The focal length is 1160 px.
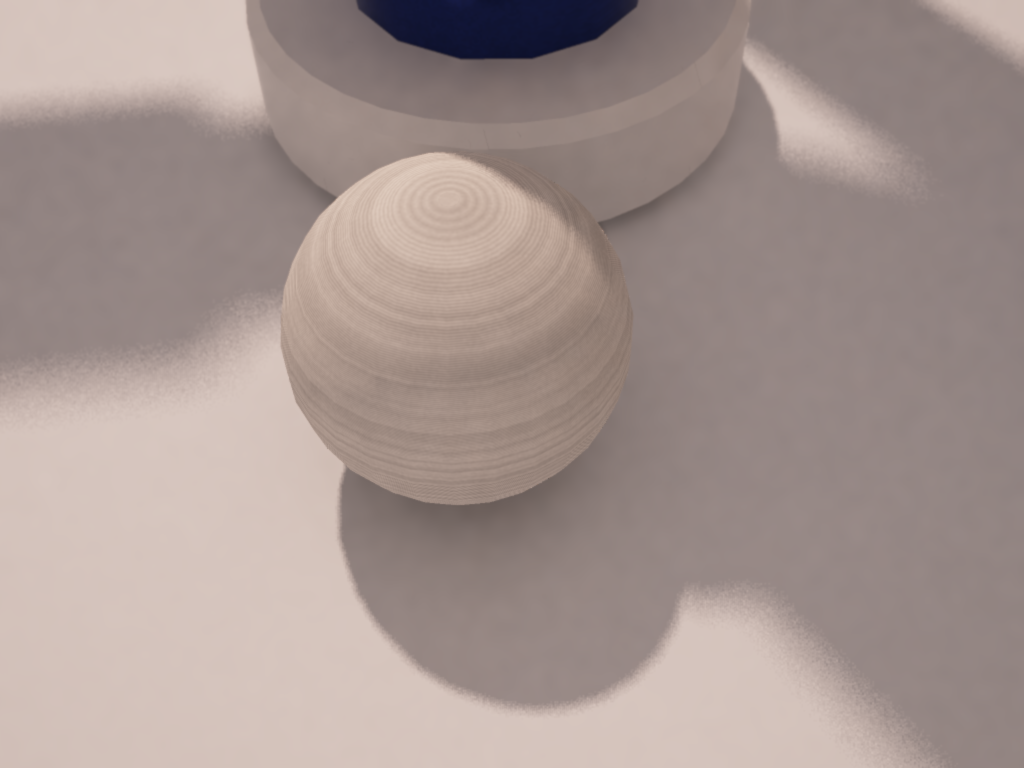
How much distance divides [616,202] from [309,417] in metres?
0.105

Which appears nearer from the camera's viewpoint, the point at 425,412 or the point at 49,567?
the point at 425,412

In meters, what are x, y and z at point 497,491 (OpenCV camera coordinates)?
(-0.003, 0.019, 0.209)

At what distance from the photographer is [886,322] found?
0.266 m

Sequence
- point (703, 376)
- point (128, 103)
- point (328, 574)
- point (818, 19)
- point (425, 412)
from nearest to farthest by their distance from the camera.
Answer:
point (425, 412) < point (328, 574) < point (703, 376) < point (128, 103) < point (818, 19)

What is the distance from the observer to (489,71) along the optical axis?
26.9 centimetres

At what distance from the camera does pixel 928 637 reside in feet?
0.714

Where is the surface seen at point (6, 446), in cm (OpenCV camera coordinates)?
(-10.8, 1.3, 24.7)

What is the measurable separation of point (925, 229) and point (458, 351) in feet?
0.492

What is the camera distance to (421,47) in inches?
10.81

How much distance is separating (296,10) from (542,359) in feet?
0.458

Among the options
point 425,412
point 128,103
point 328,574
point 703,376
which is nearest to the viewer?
point 425,412

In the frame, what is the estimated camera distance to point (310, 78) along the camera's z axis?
269 millimetres

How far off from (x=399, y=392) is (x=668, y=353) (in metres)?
0.088

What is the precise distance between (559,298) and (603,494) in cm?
5.9

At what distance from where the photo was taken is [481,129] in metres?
0.257

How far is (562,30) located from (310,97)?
0.061m

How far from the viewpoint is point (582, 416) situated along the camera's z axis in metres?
0.203

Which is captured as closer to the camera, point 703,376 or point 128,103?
point 703,376

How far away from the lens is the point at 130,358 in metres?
0.262

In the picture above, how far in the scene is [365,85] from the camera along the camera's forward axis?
26.6 centimetres

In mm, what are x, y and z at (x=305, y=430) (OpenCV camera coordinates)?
(-44, 10, 249)
